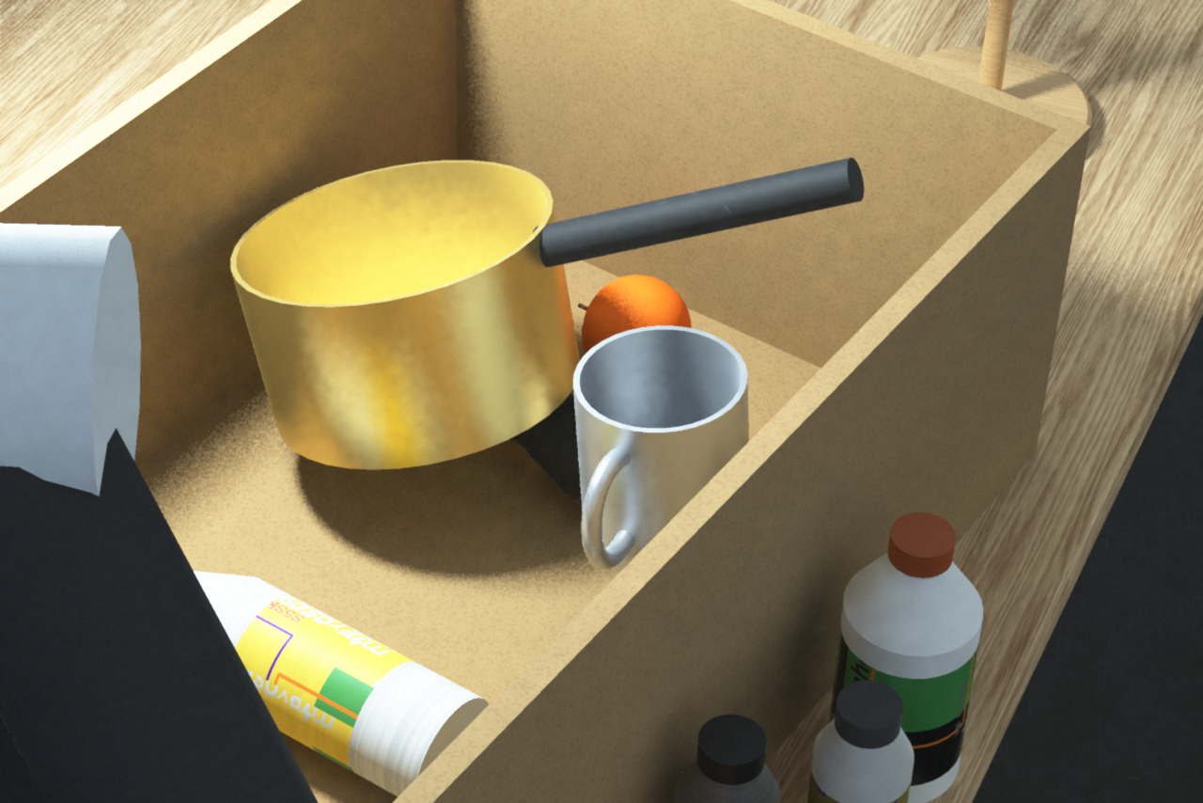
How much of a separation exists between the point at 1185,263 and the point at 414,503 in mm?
501

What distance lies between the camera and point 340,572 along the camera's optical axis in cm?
150.2

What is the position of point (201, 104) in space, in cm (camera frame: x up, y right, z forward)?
(15.2, -20.4, 147.5)

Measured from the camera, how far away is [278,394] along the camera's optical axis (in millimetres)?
1485

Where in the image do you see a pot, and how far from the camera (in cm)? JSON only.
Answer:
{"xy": [462, 331], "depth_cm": 143.5}

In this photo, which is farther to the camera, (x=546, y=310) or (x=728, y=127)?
(x=728, y=127)

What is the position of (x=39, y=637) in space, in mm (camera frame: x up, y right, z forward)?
(-61, -145, 744)

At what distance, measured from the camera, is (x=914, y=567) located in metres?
1.314

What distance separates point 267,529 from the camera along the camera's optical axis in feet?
5.002

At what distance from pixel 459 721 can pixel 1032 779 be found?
3.340 feet

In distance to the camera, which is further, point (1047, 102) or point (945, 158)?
point (1047, 102)

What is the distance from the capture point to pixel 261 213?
5.128 ft

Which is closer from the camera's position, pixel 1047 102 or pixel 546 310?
pixel 546 310

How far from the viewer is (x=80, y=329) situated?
743 mm

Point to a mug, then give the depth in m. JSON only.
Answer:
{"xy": [646, 461], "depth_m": 1.373}

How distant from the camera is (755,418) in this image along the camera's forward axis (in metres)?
1.601

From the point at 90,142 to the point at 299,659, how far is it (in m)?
0.274

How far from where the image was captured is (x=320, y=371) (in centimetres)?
144.8

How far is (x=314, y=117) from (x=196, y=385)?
160mm
